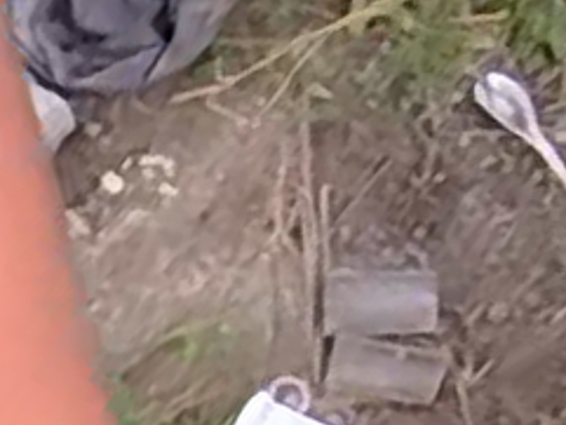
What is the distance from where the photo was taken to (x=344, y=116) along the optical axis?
1.039 metres

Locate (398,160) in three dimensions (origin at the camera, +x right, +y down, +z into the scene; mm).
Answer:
(81, -36, 1028)

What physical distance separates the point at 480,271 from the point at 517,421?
0.375ft

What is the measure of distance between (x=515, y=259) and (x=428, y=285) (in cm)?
6.3

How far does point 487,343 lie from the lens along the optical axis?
953mm

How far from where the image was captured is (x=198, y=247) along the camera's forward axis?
39.33 inches

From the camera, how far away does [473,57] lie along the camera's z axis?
1056mm

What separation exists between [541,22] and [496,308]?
0.236 m

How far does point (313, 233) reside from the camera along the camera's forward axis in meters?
0.999

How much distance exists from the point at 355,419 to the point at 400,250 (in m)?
0.134

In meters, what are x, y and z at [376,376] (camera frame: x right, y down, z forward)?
(0.060, 0.105, 0.931)

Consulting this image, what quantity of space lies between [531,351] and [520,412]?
0.153 ft

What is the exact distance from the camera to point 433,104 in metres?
1.041

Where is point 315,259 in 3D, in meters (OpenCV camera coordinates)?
(0.022, 0.032, 0.989)

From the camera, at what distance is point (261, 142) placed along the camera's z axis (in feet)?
3.416

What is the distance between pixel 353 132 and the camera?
3.402 ft

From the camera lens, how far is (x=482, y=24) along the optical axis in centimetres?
106.7
